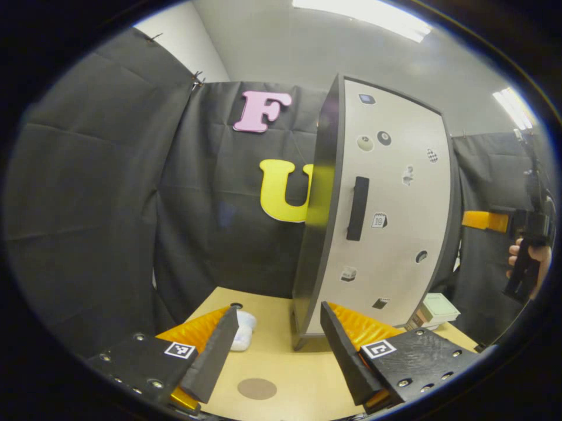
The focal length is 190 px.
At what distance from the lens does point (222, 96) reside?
888 millimetres

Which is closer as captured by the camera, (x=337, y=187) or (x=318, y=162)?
(x=337, y=187)

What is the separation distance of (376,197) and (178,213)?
2.836 ft

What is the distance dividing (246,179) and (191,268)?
1.935 feet

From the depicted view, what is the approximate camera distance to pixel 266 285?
885mm

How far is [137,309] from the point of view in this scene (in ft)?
1.904

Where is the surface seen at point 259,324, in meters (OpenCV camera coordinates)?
(-0.087, 0.522, 0.617)

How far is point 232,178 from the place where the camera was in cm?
88.1

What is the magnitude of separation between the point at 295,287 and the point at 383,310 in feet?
1.201

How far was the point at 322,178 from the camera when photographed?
1.751 feet

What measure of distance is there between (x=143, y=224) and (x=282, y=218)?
2.217ft

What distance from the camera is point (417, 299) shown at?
412mm

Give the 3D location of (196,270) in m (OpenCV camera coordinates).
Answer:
(-0.438, 0.351, 0.851)

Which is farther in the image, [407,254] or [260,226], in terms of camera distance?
[260,226]

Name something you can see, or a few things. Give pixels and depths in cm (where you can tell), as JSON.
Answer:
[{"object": "tall cabinet", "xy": [397, 199], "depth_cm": 39.8}, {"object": "round brown coaster", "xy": [256, 388]}]

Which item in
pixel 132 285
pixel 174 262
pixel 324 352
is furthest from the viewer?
pixel 174 262

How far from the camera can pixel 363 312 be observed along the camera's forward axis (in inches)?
16.45

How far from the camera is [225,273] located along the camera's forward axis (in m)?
0.884
